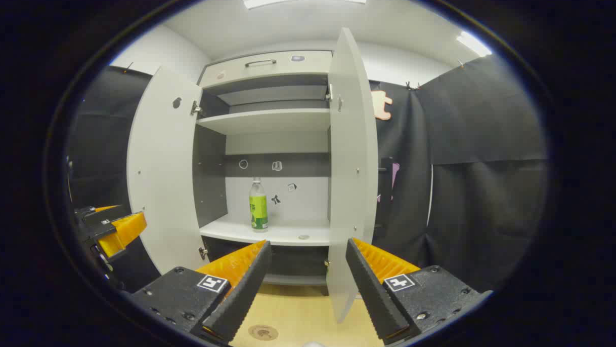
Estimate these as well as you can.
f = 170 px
pixel <301, 116> z distance from camera - 20.2 in.
farther from viewpoint pixel <373, 181> vs pixel <314, 117> - Pixel <314, 117>.
estimated 3D distance, pixel <314, 117> to pixel <255, 232> - 19.1 in.
